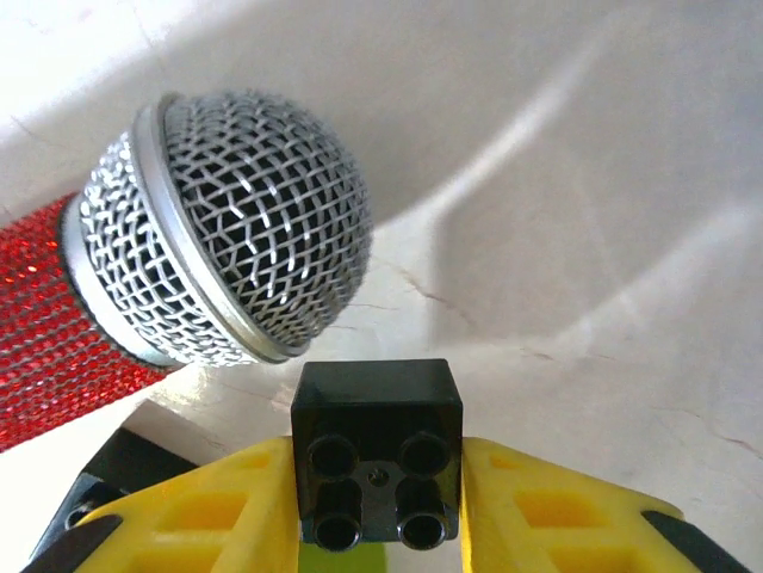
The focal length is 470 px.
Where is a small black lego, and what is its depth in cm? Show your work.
Position in the image: (377, 455)
Opposite edges: (375, 361), (378, 542)
Size in the image = √((378 - 375)² + (542 - 361)²) = 181 px
True size ≈ 3.3 cm
Depth = focal length · true size / size in the image = 470 · 3.3 / 181 = 8.6 cm
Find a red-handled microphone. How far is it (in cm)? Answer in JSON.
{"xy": [227, 228], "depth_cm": 6.6}
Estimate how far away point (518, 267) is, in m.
0.121
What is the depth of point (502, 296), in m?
0.123
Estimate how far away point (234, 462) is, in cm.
7.8
